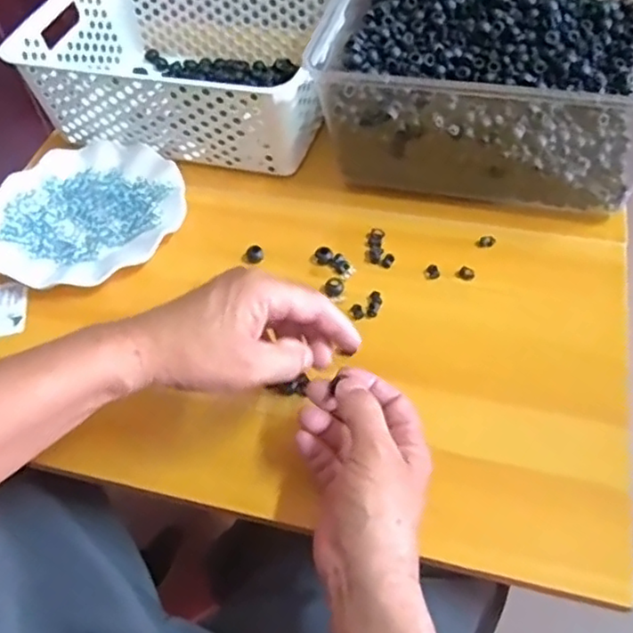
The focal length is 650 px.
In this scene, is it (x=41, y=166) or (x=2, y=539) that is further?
(x=41, y=166)

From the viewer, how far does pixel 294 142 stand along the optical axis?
60.8 cm

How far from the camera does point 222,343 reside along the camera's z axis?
377 millimetres

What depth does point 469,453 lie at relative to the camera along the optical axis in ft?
1.542

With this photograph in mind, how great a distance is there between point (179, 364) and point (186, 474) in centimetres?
13.0

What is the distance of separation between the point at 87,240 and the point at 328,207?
0.227 metres

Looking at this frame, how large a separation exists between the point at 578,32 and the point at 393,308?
0.336m

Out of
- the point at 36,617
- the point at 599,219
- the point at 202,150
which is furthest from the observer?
the point at 202,150

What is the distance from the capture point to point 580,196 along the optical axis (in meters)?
0.556

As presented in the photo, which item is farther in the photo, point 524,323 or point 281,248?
point 281,248

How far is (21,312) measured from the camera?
57.5cm

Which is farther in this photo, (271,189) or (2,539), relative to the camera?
(271,189)

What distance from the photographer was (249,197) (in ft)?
2.036

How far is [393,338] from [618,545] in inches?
8.35

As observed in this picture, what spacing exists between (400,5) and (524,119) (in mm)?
198

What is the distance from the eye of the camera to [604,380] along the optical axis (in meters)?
0.490

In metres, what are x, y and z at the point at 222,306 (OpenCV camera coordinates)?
(-0.055, -0.006, 0.382)

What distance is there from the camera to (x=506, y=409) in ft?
1.603

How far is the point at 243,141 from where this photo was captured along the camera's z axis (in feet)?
2.021

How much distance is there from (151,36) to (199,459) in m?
0.532

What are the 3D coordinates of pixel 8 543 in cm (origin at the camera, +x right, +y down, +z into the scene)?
(-23.7, 17.4, 51.6)

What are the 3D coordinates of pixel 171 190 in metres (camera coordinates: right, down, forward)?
(-0.139, -0.121, 0.620)

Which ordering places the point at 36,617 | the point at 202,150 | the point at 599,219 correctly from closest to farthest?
the point at 36,617
the point at 599,219
the point at 202,150
